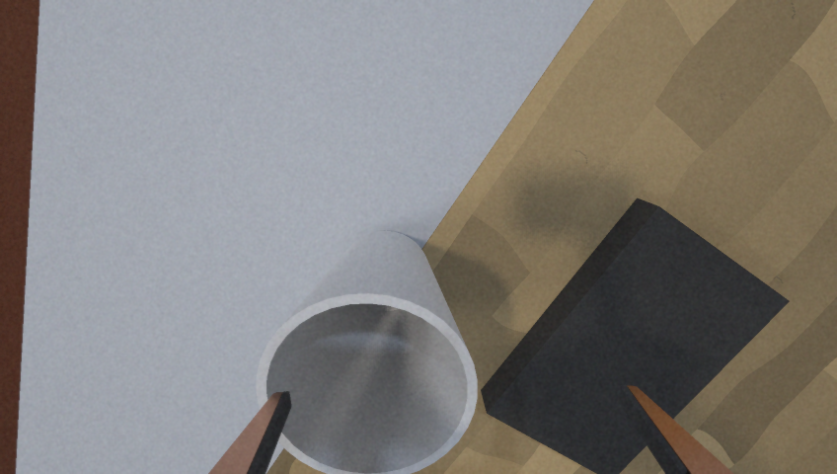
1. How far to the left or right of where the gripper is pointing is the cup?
29 millimeters left
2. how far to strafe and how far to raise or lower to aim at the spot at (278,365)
54 millimeters left, 0 millimeters up
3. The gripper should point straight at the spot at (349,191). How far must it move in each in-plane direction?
43 millimeters left, 34 millimeters up
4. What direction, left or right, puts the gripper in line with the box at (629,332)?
Right
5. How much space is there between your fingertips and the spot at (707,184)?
174 millimeters
